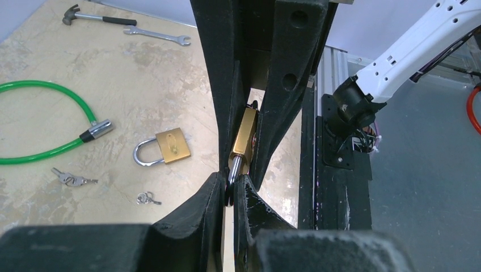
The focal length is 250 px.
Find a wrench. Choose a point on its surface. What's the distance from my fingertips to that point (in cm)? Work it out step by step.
Where the fingertips would meet: at (231, 177), depth ≈ 14.8 cm
Wrench: at (131, 30), depth ≈ 62.6 cm
Ahead = object depth − fingertip depth = 62.6 − 14.8 = 47.8 cm
Right of the fingertips ≈ -28.2 cm
Down from the fingertips ≈ -29.8 cm
Distance = √(ahead² + right² + down²) = √(47.8² + (-28.2)² + (-29.8)²) = 63.0 cm
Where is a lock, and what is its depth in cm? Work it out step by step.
Pixel: (171, 140)
Edges: (133, 157), (186, 141)
Size in the image = √((186 − 133)² + (157 − 141)²) = 55 px
True size ≈ 10.2 cm
Depth = focal length × true size / size in the image = 250 × 10.2 / 55 = 46.4 cm
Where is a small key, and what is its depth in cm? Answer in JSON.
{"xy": [146, 196], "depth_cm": 43.3}
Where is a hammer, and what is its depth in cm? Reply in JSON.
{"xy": [71, 15], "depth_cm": 60.9}
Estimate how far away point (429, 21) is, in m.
0.354
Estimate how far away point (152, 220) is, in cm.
41.7
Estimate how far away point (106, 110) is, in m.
0.506
